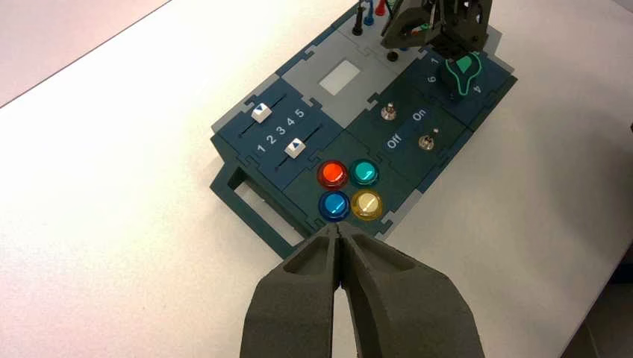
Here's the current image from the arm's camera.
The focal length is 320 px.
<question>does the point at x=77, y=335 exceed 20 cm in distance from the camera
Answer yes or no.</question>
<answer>yes</answer>
